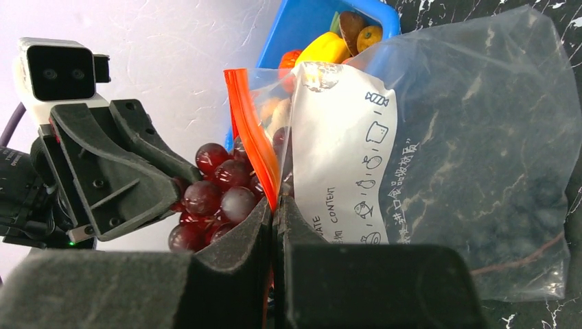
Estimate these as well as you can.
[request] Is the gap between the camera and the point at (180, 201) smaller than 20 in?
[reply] yes
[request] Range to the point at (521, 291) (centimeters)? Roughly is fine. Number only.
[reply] 26
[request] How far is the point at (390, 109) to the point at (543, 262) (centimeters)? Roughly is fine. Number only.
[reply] 23
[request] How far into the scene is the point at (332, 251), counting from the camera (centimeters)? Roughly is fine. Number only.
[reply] 4
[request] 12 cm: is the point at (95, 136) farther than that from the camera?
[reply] yes
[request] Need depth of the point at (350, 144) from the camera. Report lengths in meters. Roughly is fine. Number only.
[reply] 0.14
